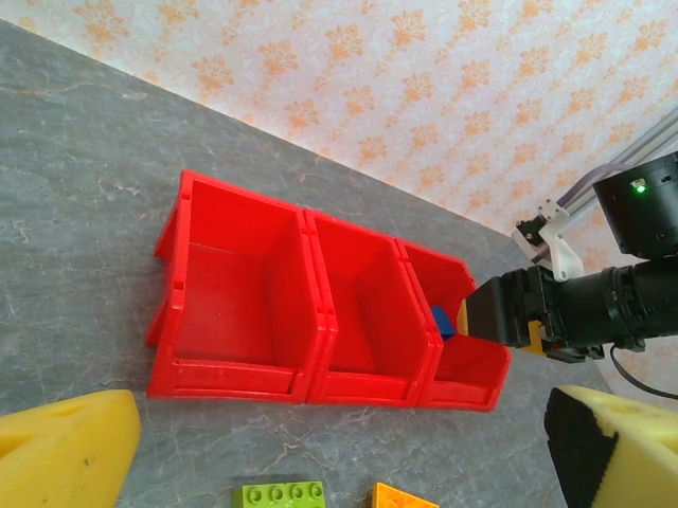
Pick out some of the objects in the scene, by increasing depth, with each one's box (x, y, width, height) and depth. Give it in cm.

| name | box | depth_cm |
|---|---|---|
| red plastic bin | [146, 170, 180, 233] | 39.0 |
| red plastic bin | [305, 211, 130, 196] | 43.8 |
| red plastic bin | [396, 240, 115, 172] | 48.3 |

